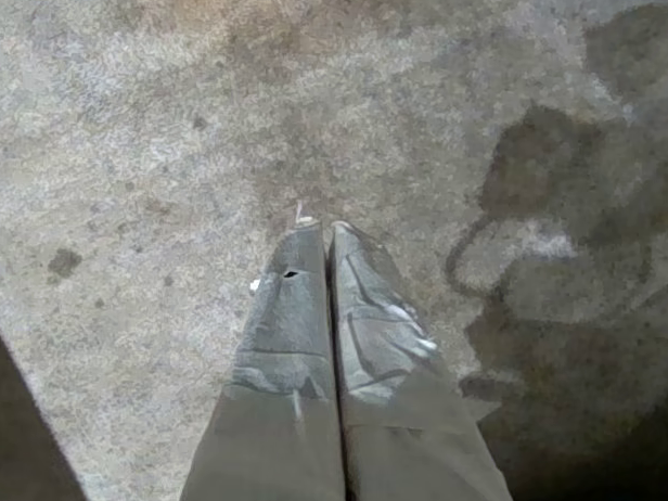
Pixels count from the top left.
How long would a straight line from the surface at (407, 89) to the surface at (415, 86) be?
0.6cm.

distance camera the surface at (294, 65)
1. 45.8cm
2. 66.0cm
3. 31.7cm
4. 22.0cm
1

What is the true 3D distance from the surface at (294, 65) to the surface at (402, 194)?
1. 11.1cm
2. 24.1cm
1

Looking at this photo, what's the depth of the surface at (402, 194)?
1. 48.1cm
2. 9.7cm
3. 28.1cm
4. 16.5cm
1

